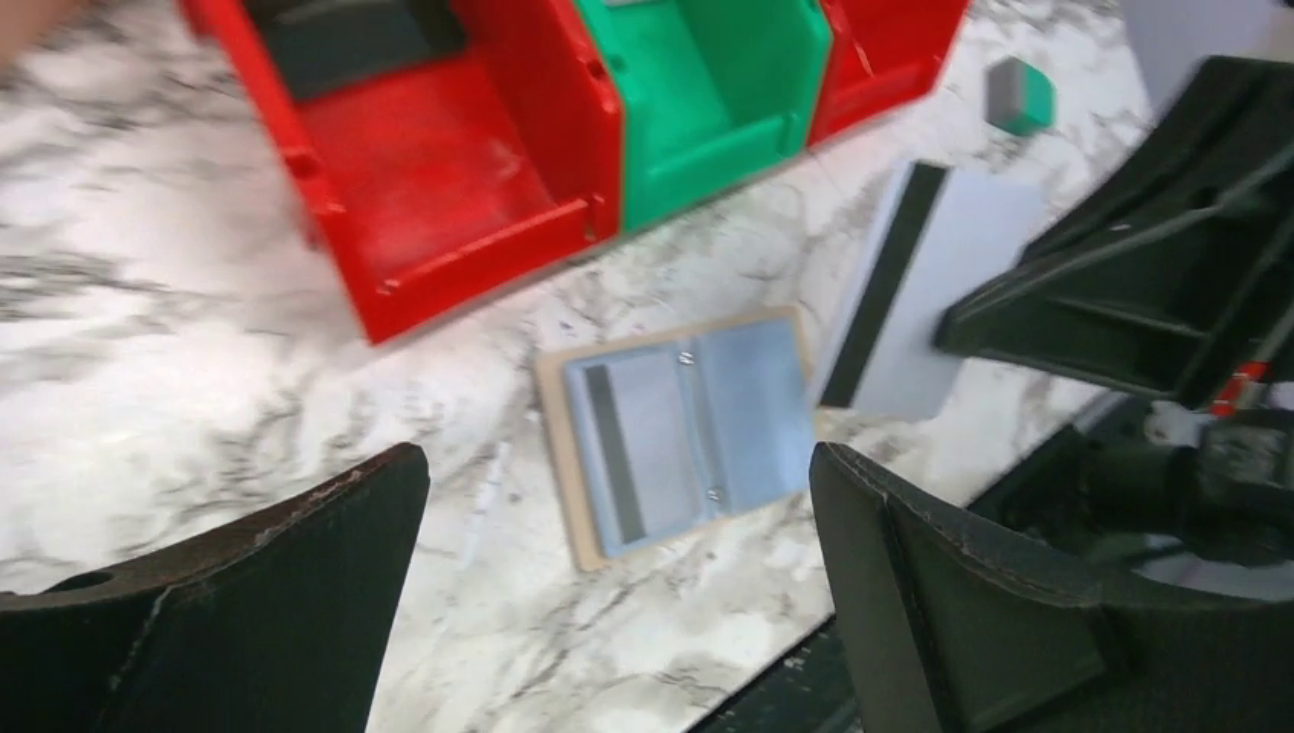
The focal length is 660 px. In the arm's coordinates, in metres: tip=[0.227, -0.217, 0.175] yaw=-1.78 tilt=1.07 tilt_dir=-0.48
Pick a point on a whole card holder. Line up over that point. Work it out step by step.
Whole card holder: at (681, 419)
Spot straight below the gripper: (470, 461)
Offset right in the image ≈ 0.104 m
Offset up in the image ≈ 0.021 m
Image right, in the arm's axes = (cos(yaw), sin(yaw)) = (cos(-1.78), sin(-1.78)) = (-0.208, -0.978)
Image up, in the arm's axes = (-sin(yaw), cos(yaw)) = (0.978, -0.208)
Move = offset right × image right + offset up × image up = 0.104 × (-0.208, -0.978) + 0.021 × (0.978, -0.208) = (-0.001, -0.106) m
New position = tip + move = (0.227, -0.217) + (-0.001, -0.106) = (0.226, -0.323) m
Distance to move = √((-0.001)² + (-0.106)²) = 0.106 m
Lined up before moving (within 0.02 m)? 0.106 ≥ 0.02, so no
